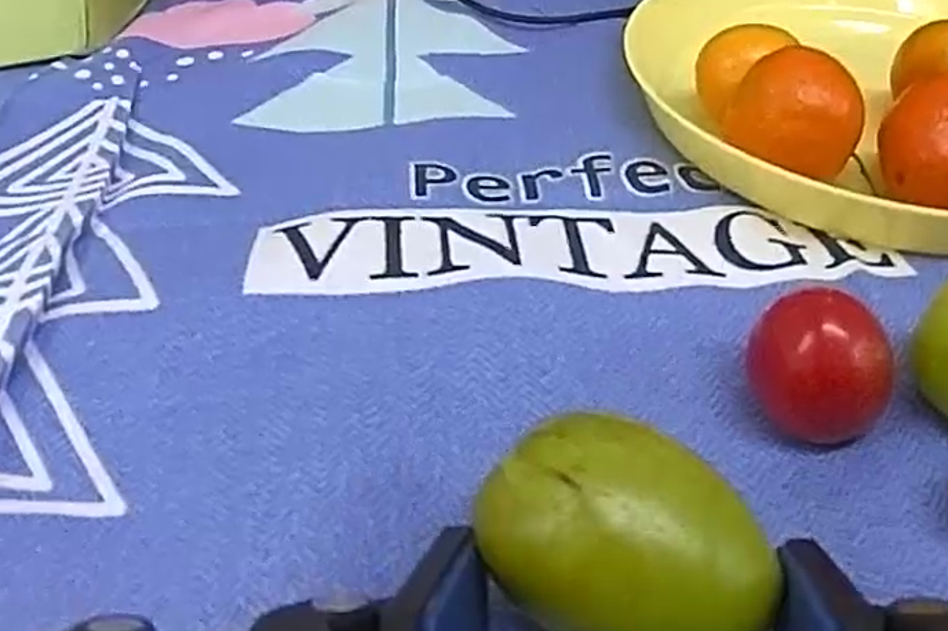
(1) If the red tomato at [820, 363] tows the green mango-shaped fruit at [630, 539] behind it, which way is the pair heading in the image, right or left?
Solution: right
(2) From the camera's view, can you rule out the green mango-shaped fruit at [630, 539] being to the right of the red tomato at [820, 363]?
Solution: yes
